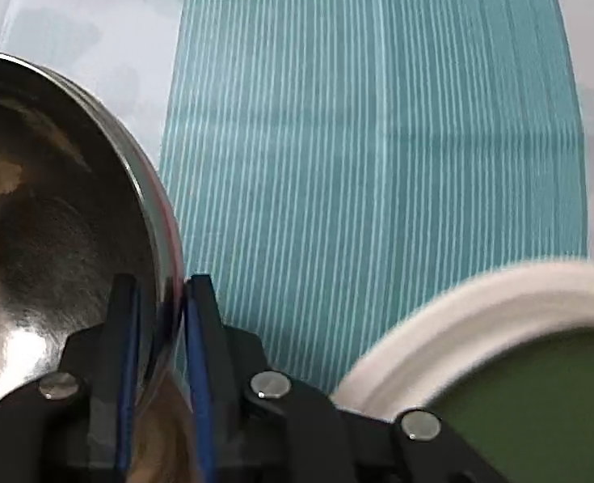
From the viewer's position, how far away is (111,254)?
0.142m

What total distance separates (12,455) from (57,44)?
0.291 meters

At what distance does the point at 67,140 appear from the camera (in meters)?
0.133

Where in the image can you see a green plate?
[570,429]

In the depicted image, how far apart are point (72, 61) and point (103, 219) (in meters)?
0.186

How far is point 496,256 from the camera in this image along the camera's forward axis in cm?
23.3

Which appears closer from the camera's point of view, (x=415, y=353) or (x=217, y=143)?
(x=415, y=353)

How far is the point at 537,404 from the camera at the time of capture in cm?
19.1

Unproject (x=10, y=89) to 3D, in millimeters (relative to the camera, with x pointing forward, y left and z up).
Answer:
(121, 82, 43)

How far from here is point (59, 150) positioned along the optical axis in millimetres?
136

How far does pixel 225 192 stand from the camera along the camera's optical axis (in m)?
0.250

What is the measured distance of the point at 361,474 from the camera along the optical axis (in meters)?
0.076

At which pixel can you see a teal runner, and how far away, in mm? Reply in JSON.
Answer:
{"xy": [360, 57], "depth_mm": 251}

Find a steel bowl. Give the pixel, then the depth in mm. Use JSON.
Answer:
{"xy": [5, 226], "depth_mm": 143}

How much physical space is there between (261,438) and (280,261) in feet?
0.546

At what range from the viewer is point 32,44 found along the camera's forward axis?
27.6 centimetres

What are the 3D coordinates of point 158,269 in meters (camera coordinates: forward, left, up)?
(0.111, 0.032, -0.007)

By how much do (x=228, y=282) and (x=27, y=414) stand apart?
0.178m

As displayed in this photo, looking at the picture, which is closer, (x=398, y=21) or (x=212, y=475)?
(x=212, y=475)

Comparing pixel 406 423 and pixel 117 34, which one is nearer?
pixel 406 423
